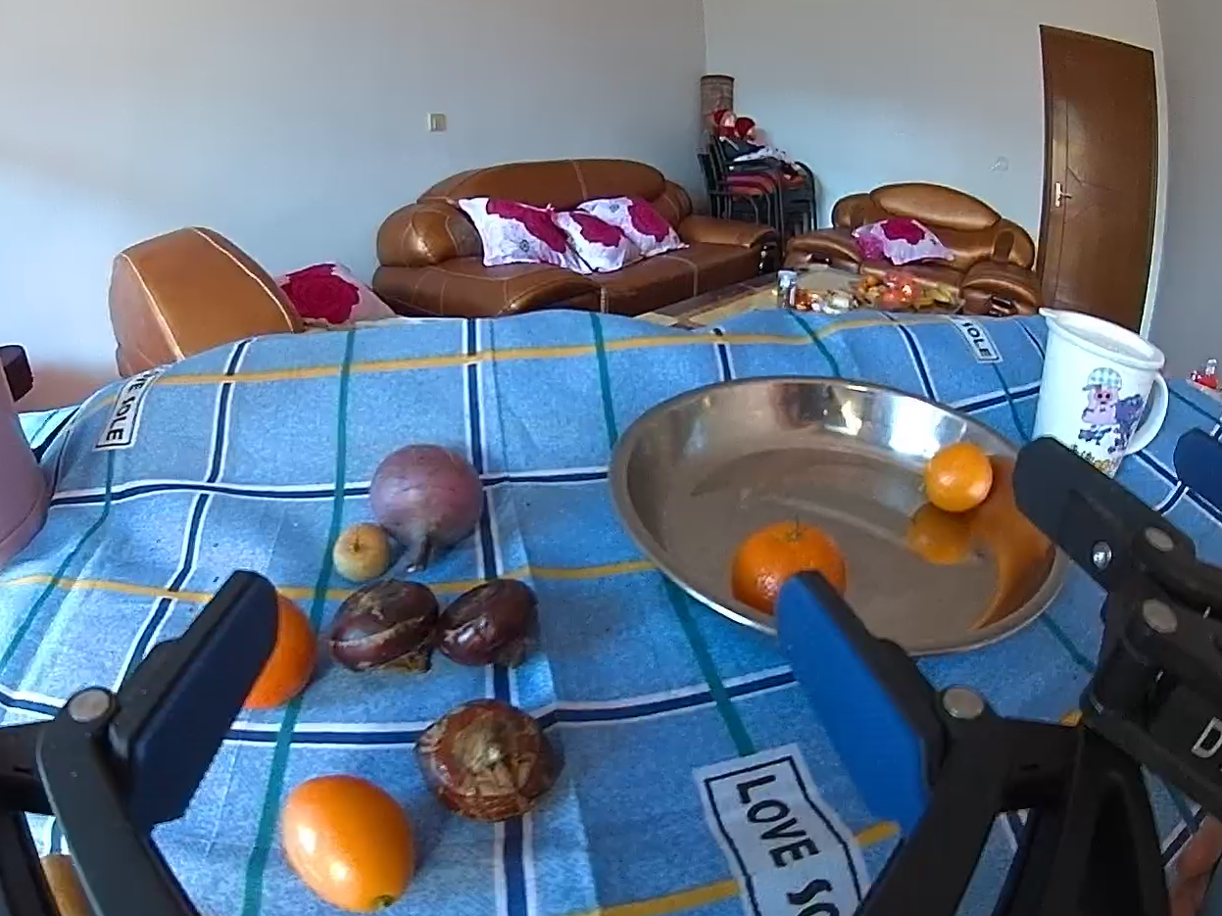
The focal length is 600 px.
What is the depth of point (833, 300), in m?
1.78
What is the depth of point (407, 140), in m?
2.60
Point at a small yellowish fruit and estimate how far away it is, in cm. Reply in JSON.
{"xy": [362, 552], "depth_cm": 25.2}
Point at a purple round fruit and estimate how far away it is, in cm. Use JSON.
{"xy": [427, 496], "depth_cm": 25.8}
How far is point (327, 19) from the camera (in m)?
2.15
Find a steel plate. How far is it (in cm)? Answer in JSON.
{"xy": [837, 412], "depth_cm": 33.9}
